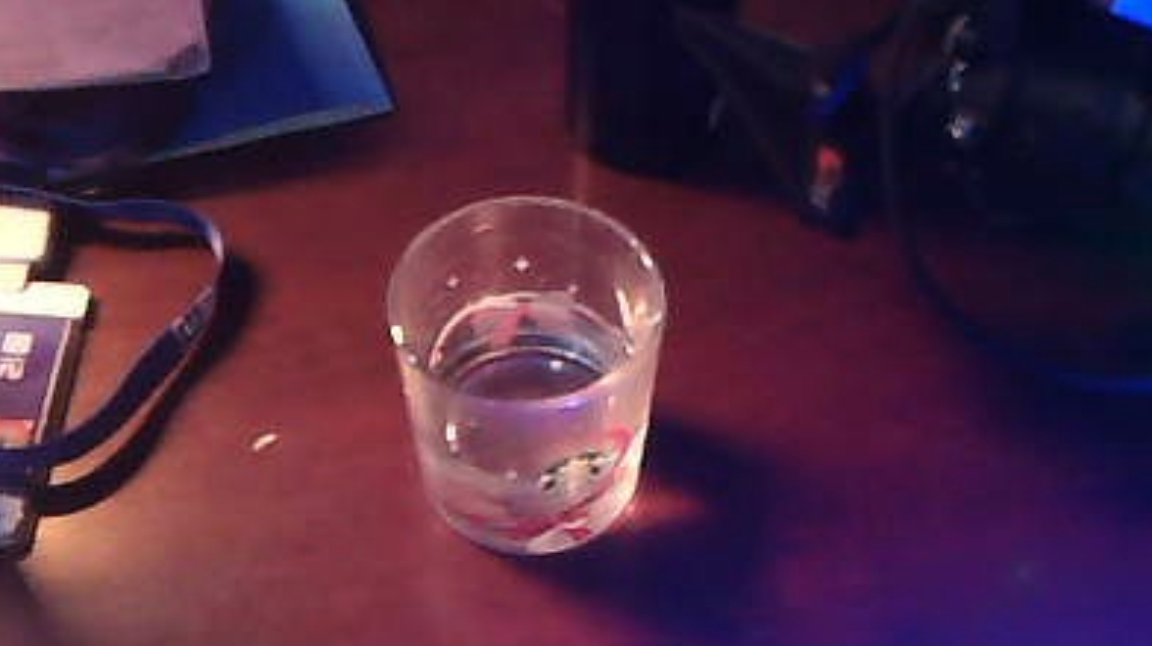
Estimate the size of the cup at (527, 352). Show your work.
Actual span ≈ 11.2 cm
Edge pixels: (527, 198), (527, 553)
Span in pixels = 553 − 198 = 355 px
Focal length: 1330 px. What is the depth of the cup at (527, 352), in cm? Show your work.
Distance from the camera = focal length × actual span / span in pixels = 1330 × 11.2 / 355 = 42.0 cm
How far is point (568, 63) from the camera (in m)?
0.52
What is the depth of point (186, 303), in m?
0.47
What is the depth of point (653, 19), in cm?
47.5
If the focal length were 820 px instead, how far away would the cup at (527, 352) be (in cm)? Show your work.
Distance from the camera = focal length × actual span / span in pixels = 820 × 11.2 / 355 = 25.9 cm
